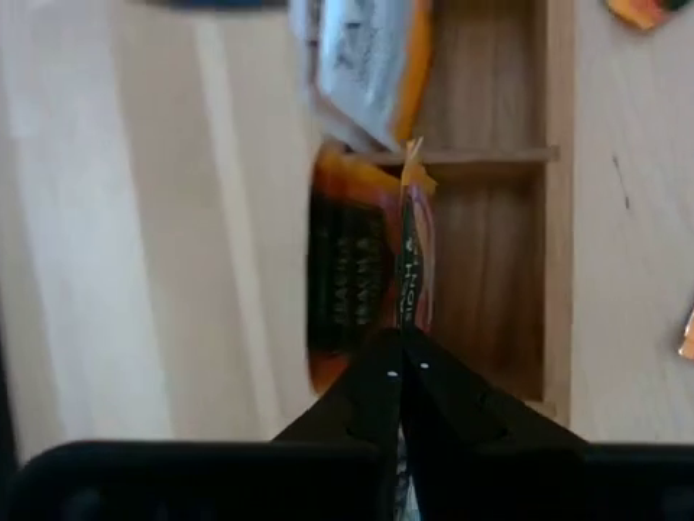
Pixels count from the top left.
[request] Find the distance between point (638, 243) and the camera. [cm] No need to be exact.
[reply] ~17 cm
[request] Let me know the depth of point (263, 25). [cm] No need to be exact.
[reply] ~22 cm
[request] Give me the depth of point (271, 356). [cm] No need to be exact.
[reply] ~21 cm
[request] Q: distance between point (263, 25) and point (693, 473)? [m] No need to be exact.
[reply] ~0.23 m
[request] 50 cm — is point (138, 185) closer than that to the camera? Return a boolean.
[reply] True
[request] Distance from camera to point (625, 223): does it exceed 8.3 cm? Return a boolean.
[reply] True
